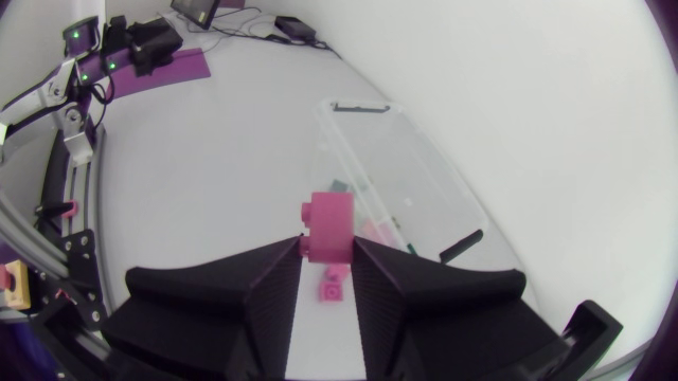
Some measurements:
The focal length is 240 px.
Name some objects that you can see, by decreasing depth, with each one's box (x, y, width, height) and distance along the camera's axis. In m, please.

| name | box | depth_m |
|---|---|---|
| black power adapter | [274, 16, 42, 26] | 0.932 |
| purple mat | [112, 49, 99, 49] | 0.625 |
| clear plastic container | [311, 101, 178, 159] | 0.536 |

